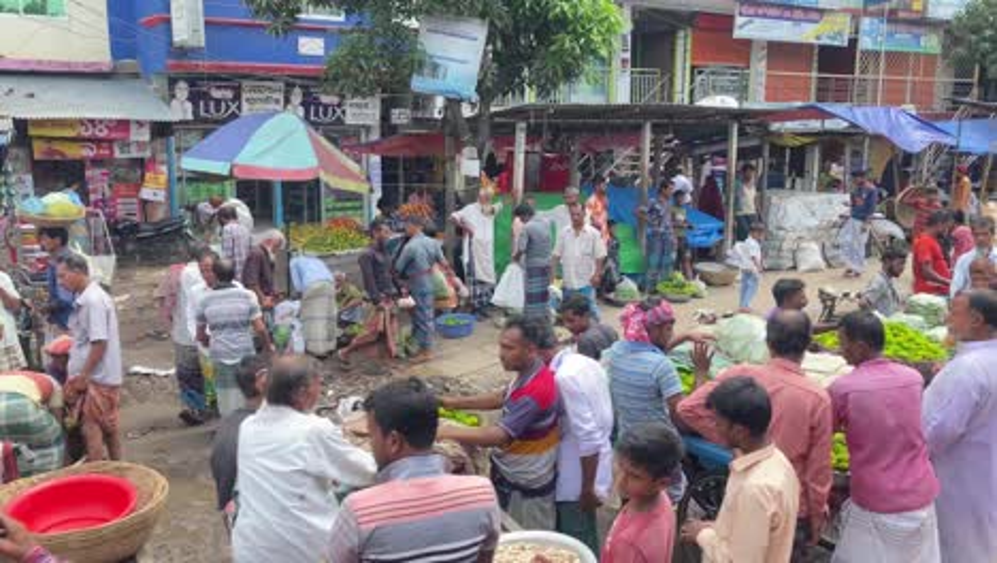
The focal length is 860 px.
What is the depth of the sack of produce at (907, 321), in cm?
681.6
